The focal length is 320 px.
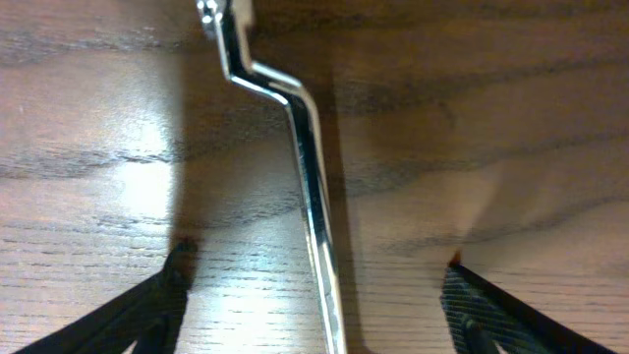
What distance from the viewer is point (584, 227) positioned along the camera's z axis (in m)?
0.08

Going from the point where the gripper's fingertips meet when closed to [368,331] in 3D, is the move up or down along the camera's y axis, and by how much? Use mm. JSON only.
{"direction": "down", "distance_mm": 19}

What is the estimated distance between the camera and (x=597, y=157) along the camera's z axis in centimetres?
7.3

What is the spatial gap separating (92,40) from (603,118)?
0.11 m

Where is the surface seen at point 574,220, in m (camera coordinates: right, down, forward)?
(0.069, 0.012, 0.083)

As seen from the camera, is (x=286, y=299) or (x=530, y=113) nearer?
(x=530, y=113)

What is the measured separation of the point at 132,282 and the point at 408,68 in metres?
0.10

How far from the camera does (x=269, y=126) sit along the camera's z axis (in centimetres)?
7.0

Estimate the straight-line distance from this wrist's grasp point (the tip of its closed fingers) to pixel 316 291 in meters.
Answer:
0.004

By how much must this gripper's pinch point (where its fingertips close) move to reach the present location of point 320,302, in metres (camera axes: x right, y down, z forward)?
(0.003, 0.005, 0.005)

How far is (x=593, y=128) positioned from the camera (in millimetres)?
69

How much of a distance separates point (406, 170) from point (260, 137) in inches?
1.37

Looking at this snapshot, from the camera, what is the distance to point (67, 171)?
78 mm

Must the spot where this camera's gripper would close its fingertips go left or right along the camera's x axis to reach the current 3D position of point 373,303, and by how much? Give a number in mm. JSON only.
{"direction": "right", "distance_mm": 20}

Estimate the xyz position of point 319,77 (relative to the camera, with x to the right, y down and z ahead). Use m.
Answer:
(0.002, -0.020, 0.065)

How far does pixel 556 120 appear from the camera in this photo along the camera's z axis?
68 millimetres

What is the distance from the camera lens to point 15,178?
79mm

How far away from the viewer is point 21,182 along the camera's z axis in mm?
79

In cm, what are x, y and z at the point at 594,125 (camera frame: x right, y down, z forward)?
(6.2, -1.1, 6.9)

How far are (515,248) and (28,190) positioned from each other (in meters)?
0.13

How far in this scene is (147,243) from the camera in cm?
8.9

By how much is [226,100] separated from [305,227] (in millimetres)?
38

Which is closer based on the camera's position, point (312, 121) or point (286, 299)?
point (312, 121)

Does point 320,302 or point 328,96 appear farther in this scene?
point 320,302

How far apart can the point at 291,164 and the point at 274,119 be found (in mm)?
12
